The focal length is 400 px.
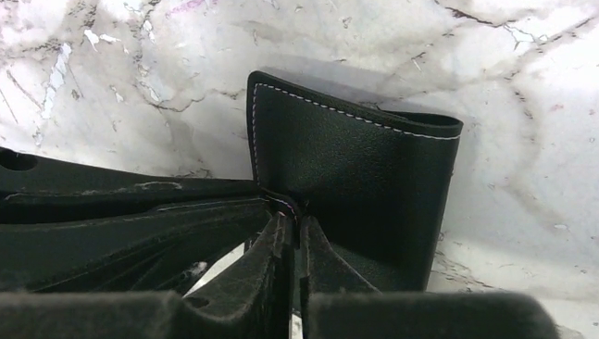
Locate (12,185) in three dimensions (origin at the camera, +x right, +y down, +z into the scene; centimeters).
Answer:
(-7.9, 0.4, 11.1)

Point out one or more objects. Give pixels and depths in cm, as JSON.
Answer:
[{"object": "card holder", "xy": [357, 161], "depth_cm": 13.3}]

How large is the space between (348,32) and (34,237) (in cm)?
10.7

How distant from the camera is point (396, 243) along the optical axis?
0.455 feet

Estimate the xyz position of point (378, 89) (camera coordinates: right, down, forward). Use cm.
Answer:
(2.6, -2.6, 13.2)

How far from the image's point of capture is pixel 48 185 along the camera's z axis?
0.118 meters

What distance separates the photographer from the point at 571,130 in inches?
4.42

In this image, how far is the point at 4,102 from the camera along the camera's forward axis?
237 millimetres

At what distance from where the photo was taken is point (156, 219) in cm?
12.6

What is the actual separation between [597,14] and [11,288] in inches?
6.17

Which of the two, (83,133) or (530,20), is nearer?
(530,20)

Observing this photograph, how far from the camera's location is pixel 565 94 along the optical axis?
0.109 m

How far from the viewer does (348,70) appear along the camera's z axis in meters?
0.134

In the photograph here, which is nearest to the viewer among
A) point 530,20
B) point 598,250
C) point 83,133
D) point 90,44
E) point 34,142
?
point 530,20

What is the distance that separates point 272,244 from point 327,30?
0.231ft

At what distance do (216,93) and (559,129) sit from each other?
4.78 inches

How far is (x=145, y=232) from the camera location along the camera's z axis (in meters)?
0.122

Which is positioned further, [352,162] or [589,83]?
[352,162]
